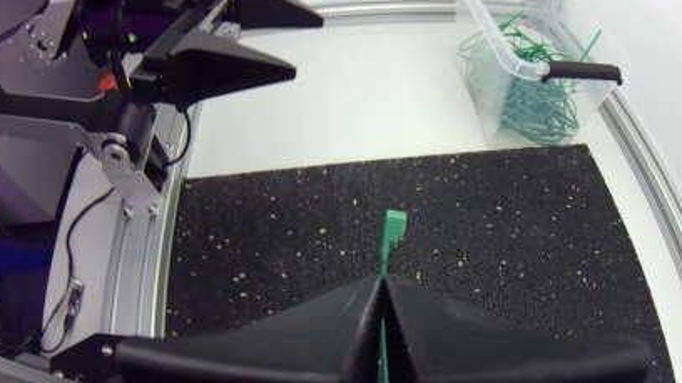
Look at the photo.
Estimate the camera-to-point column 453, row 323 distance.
From where the picture was taken, point column 453, row 323 is about 6.1 centimetres away.
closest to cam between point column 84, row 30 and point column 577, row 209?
Point column 84, row 30 and point column 577, row 209 differ in depth, and the closer of them is point column 84, row 30.
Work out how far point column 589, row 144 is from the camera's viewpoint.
The depth of point column 589, row 144 is 50.0 centimetres.
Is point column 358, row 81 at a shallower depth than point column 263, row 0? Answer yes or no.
No
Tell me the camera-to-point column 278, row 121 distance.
Point column 278, row 121 has a depth from the camera of 55.6 centimetres.
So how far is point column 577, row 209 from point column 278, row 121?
Going straight from point column 577, row 209 to point column 278, row 121 covers 44.1 centimetres.
